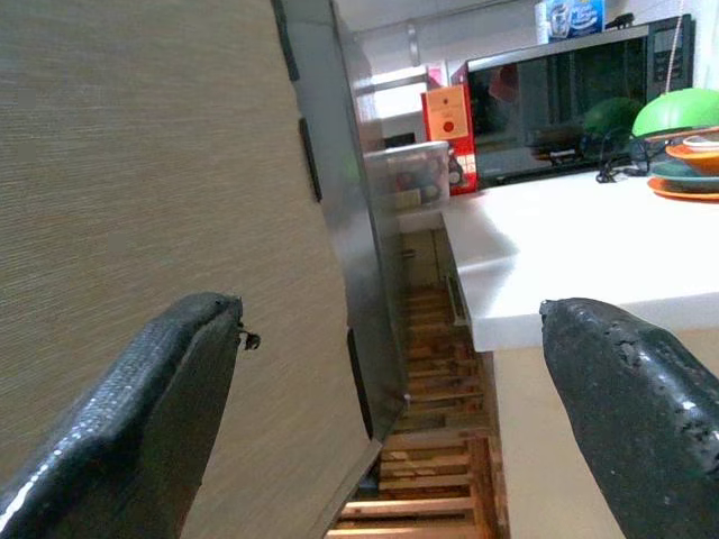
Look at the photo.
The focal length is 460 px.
Depth estimate for the microwave seen at x=562, y=107, please. Write numbers in words.
Ninety-seven centimetres

The point at x=437, y=151 — depth? Write numbers in words.
Ninety centimetres

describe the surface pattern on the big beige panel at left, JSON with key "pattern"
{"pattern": "fine horizontal streaks"}

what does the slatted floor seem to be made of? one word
wood

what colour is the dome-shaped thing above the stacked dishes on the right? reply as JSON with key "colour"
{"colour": "green"}

